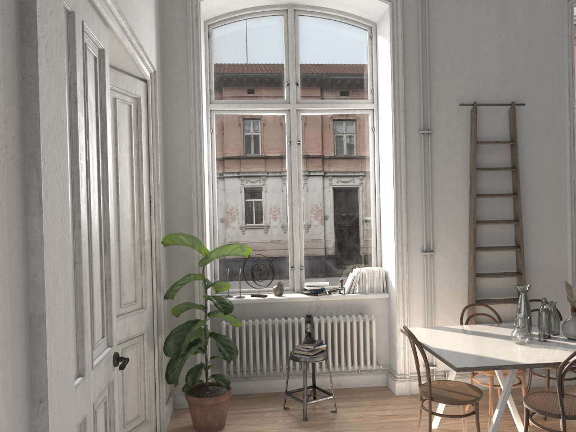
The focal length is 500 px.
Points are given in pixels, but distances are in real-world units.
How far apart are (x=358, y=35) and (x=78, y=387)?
442 centimetres

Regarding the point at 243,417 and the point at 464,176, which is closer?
the point at 243,417

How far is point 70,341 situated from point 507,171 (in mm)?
4290

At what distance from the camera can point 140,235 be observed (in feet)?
12.3

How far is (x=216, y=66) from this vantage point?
5109 mm

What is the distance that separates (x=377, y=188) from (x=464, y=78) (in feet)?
4.43

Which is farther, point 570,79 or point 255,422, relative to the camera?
point 570,79

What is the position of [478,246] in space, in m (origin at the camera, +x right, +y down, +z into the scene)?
(1.86, 0.25, 4.86)

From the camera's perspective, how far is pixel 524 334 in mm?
3574

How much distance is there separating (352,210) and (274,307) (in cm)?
131

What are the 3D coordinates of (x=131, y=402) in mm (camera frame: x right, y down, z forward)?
(-1137, 1323, 3622)

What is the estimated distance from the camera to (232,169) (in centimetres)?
514

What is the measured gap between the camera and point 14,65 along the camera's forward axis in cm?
154

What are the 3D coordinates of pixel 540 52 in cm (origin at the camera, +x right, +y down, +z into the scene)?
(248, -165, 490)

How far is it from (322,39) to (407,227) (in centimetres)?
216

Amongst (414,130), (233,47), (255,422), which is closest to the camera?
(255,422)

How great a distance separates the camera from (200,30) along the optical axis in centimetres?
459

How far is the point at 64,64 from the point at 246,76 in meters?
3.30

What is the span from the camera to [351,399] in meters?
4.70

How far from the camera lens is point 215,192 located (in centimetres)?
510

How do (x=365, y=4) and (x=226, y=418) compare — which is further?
(x=365, y=4)

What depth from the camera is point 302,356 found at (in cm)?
432

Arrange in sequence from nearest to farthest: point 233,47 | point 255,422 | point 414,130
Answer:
point 255,422 < point 414,130 < point 233,47
